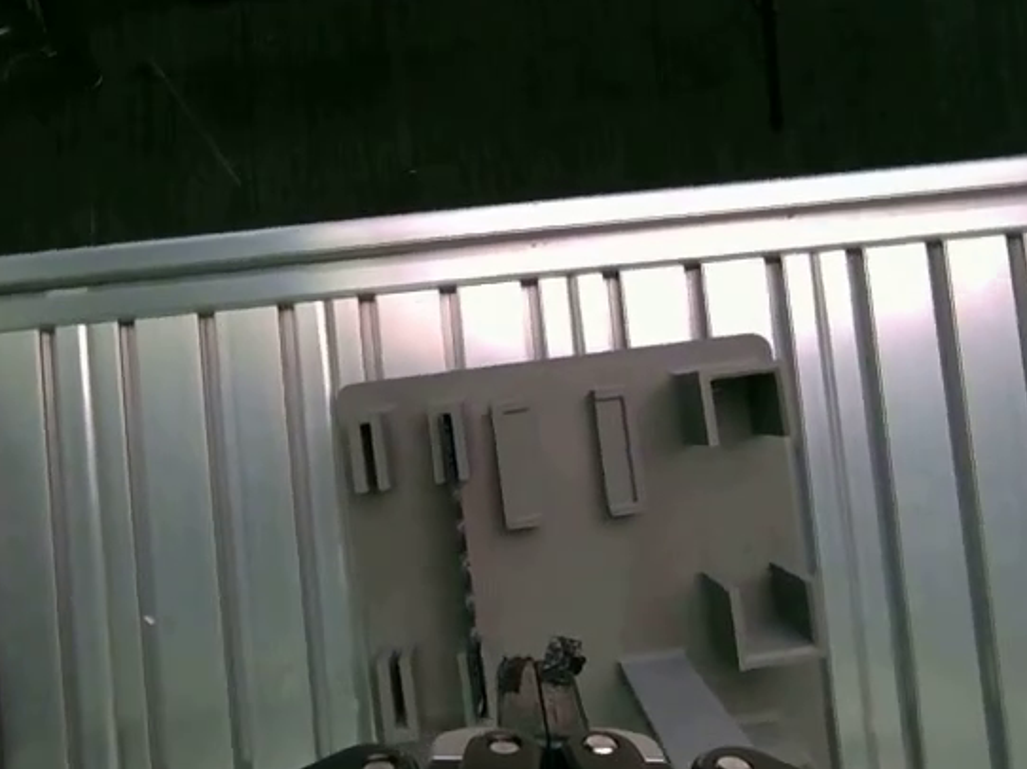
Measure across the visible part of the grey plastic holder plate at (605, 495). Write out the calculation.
Real size ≈ 21.2 cm
Edge pixels: (357, 606), (804, 550)
Size in pixels = √((804 - 357)² + (606 - 550)²) = 450 px
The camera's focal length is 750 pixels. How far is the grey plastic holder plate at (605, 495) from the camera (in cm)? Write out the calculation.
Distance = focal length × real size / size in pixels = 750 × 21.2 / 450 = 35.3 cm
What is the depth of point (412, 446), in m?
0.353
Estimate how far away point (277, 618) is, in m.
0.356
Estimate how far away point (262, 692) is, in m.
0.354
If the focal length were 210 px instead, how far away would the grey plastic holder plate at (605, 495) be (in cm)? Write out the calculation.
Distance = focal length × real size / size in pixels = 210 × 21.2 / 450 = 9.9 cm
